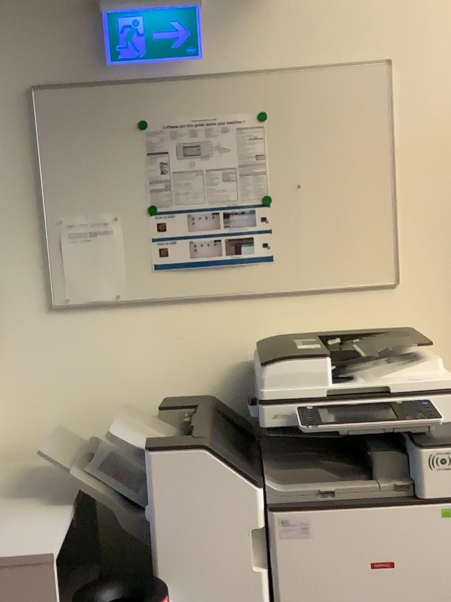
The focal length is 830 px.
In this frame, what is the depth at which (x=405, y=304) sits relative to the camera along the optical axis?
2880mm

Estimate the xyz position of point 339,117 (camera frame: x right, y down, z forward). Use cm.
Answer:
(38, -61, 279)

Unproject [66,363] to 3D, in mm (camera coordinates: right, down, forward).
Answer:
(-552, 216, 2859)

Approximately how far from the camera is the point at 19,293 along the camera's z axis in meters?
2.83

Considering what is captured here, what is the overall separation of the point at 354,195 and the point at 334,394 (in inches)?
30.9

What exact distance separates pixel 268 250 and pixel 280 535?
99cm

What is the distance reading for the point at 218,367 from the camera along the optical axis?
2.88m

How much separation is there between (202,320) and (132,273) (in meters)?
0.29

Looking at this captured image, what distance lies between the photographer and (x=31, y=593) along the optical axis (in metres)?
2.02

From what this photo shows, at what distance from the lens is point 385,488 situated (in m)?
2.25

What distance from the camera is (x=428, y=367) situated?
2.53 m

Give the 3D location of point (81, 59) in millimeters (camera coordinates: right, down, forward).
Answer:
(-479, -806, 2752)

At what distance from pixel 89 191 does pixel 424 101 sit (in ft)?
3.82

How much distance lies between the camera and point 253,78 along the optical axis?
2.77 meters

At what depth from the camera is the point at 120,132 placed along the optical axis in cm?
277

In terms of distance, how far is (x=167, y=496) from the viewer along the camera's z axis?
2.23 m
